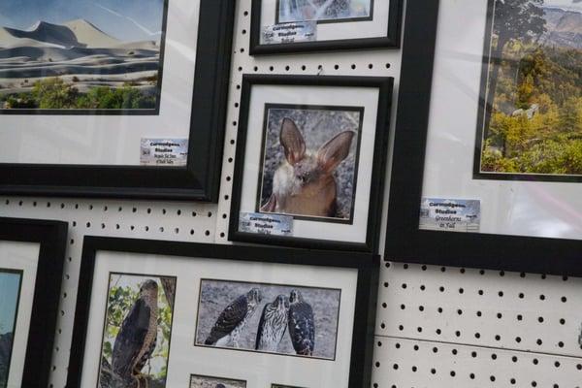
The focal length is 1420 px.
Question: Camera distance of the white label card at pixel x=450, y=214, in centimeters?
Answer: roughly 215.3 centimeters

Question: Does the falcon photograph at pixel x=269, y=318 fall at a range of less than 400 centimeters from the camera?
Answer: yes

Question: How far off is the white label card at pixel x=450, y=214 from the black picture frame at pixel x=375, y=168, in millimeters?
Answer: roughly 144 millimeters

